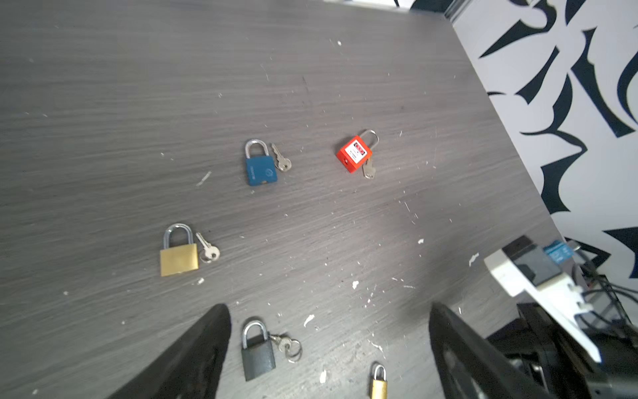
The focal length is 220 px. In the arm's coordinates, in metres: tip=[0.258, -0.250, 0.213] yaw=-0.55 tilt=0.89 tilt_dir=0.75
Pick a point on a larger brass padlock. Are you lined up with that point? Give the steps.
Larger brass padlock: pixel (178, 256)
Where the gripper would land if it went straight down: (271, 298)
Error right in the picture ≈ -0.106 m
Error up in the picture ≈ 0.042 m
Picture right, in the arm's axes = (cos(yaw), sin(yaw)) = (cos(-0.55), sin(-0.55)) = (0.853, -0.523)
Picture up, in the arm's axes = (-sin(yaw), cos(yaw)) = (0.523, 0.853)
Move = error right * picture right + error up * picture up = -0.106 * (0.853, -0.523) + 0.042 * (0.523, 0.853) = (-0.068, 0.091) m
Goal = tip + move = (0.258, -0.250) + (-0.068, 0.091) = (0.190, -0.159) m
Length of the move = sqrt((-0.068)^2 + 0.091^2) = 0.114 m
Lined up (within 0.02 m)? 0.114 >= 0.02, so no
